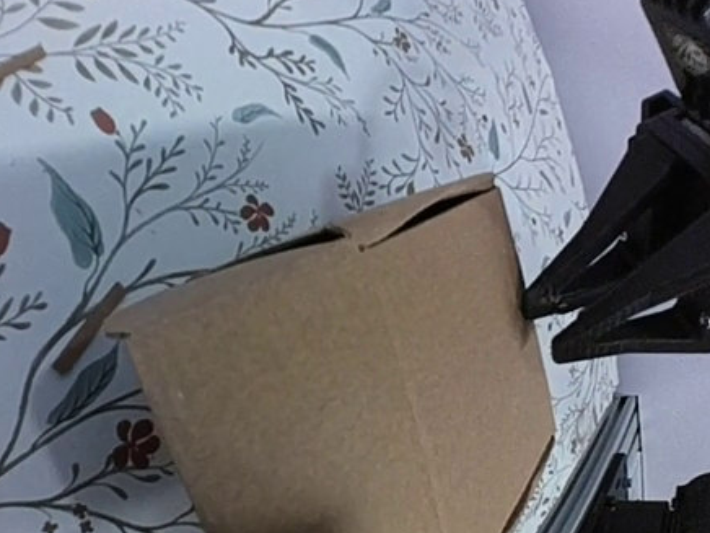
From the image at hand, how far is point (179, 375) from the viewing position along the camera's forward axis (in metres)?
0.074

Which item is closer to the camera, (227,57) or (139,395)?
(139,395)

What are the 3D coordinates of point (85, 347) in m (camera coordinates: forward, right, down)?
(0.132, -0.070, 0.021)

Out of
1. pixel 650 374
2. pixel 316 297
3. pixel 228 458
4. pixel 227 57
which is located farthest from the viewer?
pixel 650 374

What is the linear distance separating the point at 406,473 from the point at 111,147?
12.0cm

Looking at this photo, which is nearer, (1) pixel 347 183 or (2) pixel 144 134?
(2) pixel 144 134

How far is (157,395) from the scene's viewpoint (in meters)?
0.071

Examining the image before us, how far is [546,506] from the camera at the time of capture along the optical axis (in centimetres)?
35.6

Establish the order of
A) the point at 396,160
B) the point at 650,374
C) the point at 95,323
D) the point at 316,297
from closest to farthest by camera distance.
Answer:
1. the point at 316,297
2. the point at 95,323
3. the point at 396,160
4. the point at 650,374

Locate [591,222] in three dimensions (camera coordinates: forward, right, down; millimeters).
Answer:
(188, 86, -16)

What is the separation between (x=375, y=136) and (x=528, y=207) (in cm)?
18.5

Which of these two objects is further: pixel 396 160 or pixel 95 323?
pixel 396 160

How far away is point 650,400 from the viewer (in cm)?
60.6

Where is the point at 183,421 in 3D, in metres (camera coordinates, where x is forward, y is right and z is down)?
(0.073, -0.024, 0.022)

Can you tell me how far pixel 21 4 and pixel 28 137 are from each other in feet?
0.145

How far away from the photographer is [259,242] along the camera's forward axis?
0.620ft

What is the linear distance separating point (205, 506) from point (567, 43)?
629 mm

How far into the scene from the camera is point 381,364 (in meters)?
0.115

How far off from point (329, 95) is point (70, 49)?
11.7cm

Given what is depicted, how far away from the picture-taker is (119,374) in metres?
0.140

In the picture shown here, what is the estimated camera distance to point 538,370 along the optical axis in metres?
0.203

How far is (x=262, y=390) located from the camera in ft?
0.283

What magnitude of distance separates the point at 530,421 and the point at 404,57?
0.665ft
